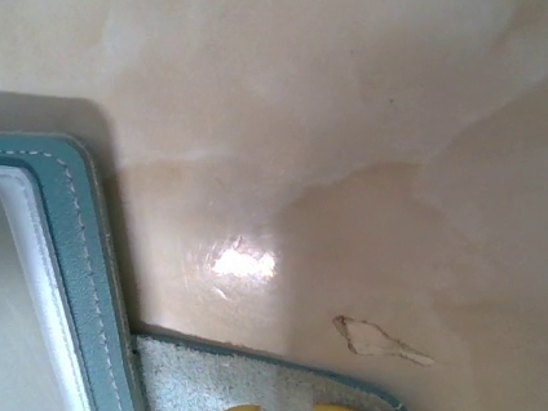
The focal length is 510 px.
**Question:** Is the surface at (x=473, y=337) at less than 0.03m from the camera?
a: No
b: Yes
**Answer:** a

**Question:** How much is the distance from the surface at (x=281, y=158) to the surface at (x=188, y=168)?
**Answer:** 0.017m

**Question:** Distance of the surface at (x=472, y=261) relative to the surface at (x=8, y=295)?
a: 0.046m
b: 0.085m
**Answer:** b

